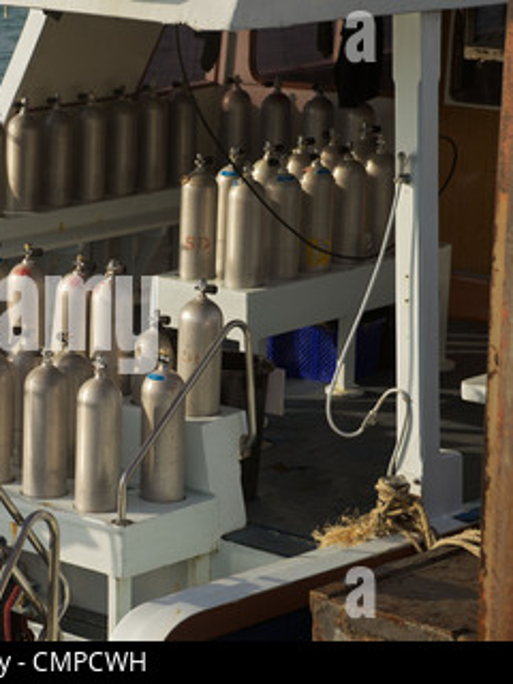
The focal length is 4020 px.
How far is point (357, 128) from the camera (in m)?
19.172
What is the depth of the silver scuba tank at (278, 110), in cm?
1945.3
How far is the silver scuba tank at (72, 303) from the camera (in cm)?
1457.0
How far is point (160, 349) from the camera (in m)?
14.164
